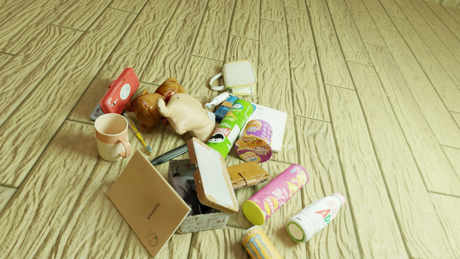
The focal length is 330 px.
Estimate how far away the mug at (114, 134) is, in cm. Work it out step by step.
Opposite edges: (112, 113), (112, 161)
True size across the line of sight: about 12.9 cm
Size in pixels = 161 - 113 = 48 px
Depth = focal length * true size / size in pixels = 330 * 12.9 / 48 = 88.7 cm
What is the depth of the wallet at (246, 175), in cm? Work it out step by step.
Opposite edges: (232, 184), (270, 175)
True size across the line of sight: about 10.9 cm
Size in pixels = sqrt((270 - 232)^2 + (184 - 175)^2) = 39 px
Depth = focal length * true size / size in pixels = 330 * 10.9 / 39 = 92.2 cm
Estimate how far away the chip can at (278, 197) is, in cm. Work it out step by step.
Opposite edges: (247, 219), (303, 167)
True size across the line of sight: about 20.5 cm
Size in pixels = sqrt((303 - 247)^2 + (219 - 167)^2) = 76 px
Depth = focal length * true size / size in pixels = 330 * 20.5 / 76 = 89.0 cm
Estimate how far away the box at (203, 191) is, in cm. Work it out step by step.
Opposite edges: (193, 137), (208, 230)
True size across the line of sight: about 22.7 cm
Size in pixels = sqrt((208 - 193)^2 + (230 - 137)^2) = 94 px
Depth = focal length * true size / size in pixels = 330 * 22.7 / 94 = 79.7 cm
